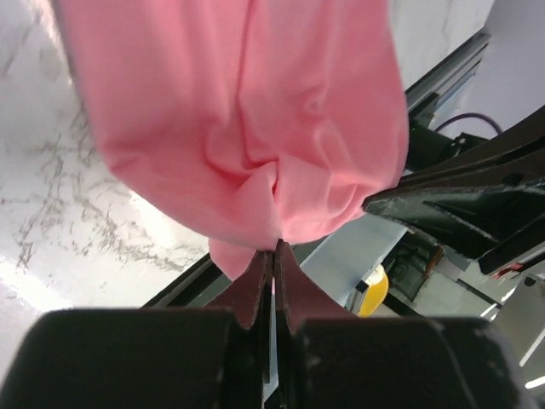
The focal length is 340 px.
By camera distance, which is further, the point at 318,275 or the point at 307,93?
the point at 318,275

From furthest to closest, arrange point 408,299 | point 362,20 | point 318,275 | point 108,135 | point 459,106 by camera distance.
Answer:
point 408,299 → point 459,106 → point 318,275 → point 362,20 → point 108,135

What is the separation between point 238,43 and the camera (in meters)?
0.171

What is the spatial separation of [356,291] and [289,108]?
2.415ft

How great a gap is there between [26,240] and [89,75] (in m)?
0.080

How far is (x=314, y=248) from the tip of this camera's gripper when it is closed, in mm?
300

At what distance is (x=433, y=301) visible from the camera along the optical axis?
4.005 meters

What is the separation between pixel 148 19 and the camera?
133mm

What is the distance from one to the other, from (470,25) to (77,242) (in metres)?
0.558

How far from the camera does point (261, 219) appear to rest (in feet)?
0.491

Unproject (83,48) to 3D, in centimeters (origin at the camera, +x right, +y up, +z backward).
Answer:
(-7.3, 6.0, -12.4)

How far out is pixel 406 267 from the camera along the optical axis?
4.037 m

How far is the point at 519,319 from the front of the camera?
0.883m

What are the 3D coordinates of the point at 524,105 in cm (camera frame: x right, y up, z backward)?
(46.2, 18.8, -61.7)

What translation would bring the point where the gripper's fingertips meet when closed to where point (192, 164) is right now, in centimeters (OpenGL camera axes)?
(-4.3, 4.0, -2.5)

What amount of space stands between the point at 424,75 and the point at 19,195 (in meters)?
0.469

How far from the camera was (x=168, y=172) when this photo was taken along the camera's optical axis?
0.551 feet

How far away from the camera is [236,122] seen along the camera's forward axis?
0.606ft

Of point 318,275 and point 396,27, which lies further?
point 318,275

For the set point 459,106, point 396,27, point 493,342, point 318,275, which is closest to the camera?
point 493,342

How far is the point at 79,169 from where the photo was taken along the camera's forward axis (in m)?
0.150

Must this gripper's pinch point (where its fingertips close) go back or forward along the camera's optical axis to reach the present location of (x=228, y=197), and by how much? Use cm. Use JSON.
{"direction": "forward", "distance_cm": 3.0}

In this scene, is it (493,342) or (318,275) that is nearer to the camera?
(493,342)

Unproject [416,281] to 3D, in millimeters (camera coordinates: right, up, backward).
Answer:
(1680, -911, -3999)

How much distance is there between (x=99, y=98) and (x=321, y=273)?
45.0cm

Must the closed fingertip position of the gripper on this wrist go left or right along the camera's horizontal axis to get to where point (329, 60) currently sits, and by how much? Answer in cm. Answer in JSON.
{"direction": "right", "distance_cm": 3.1}

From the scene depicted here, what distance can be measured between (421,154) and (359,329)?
0.448 m
